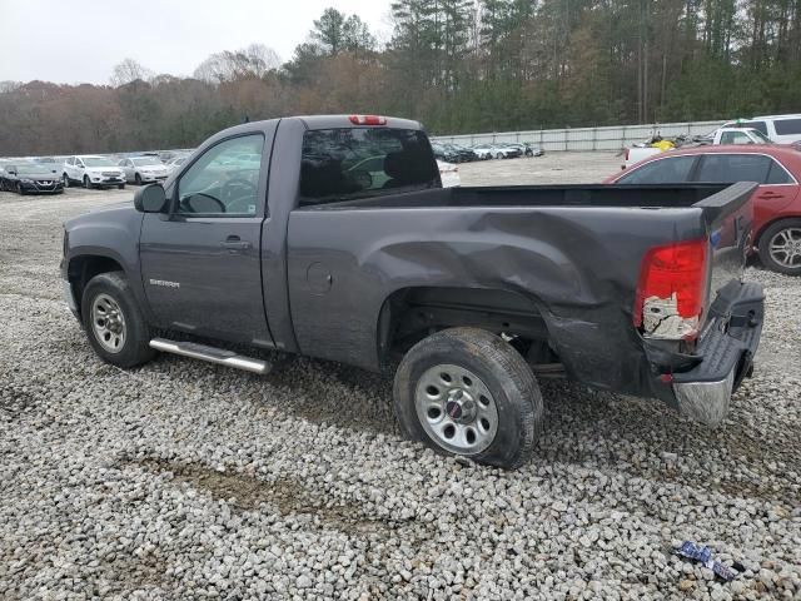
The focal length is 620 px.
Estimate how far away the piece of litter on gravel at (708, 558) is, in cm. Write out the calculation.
Edges: (679, 545), (735, 576)
Physical size ≈ 27.4 cm
Apparent size = √((735 − 679)² + (576 − 545)²) = 64 px
Distance from the camera = focal length × physical size / apparent size = 620 × 27.4 / 64 = 265.4 cm
